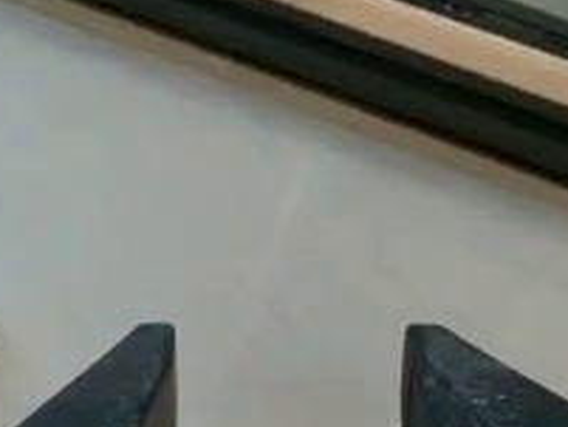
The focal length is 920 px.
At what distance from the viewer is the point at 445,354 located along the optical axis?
0.098 metres

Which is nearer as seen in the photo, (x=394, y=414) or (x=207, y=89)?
(x=394, y=414)

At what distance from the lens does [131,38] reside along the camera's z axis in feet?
1.081

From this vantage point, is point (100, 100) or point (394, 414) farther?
point (100, 100)

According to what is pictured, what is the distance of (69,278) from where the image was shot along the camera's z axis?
30.9cm

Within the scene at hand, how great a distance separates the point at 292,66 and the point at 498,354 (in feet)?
0.386

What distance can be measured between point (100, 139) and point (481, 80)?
0.431 ft

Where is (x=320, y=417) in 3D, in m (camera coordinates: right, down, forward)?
(0.011, 0.065, 0.295)

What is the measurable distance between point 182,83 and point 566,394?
16.4cm

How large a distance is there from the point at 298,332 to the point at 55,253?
87 millimetres

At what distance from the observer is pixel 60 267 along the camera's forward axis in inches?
12.20

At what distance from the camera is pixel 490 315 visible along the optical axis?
0.988ft

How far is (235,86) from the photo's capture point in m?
0.323

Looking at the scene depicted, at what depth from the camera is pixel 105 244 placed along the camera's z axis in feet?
1.022

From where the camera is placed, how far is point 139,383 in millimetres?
86

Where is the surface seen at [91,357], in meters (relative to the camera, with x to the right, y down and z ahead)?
(-0.064, 0.048, 0.302)

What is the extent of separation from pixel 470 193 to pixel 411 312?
0.045 metres

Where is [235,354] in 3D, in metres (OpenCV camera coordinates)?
(-0.016, 0.046, 0.301)

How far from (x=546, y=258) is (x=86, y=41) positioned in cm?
17.7

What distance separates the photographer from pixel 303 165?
316 mm
